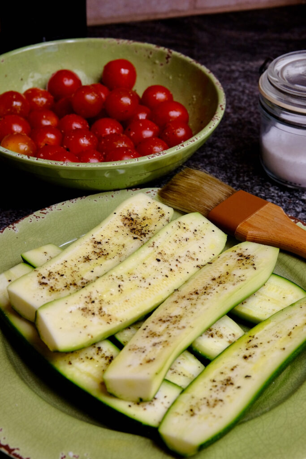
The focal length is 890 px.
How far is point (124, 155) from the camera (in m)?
0.688
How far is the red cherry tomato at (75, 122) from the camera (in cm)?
72.3
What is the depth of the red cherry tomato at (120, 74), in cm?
76.2
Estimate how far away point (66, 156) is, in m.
0.681
